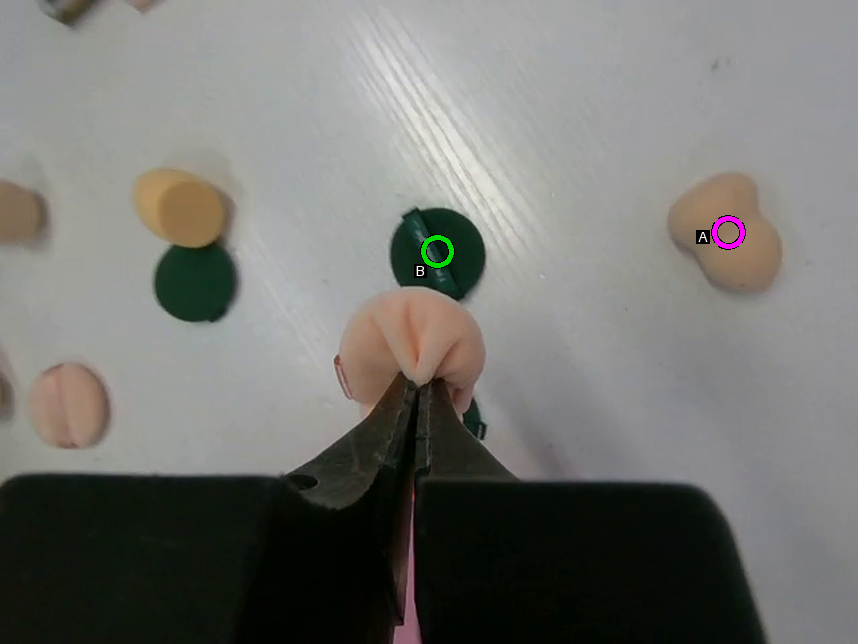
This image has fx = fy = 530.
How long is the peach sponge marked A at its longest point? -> 5.5 centimetres.
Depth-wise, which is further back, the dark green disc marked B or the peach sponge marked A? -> The dark green disc.
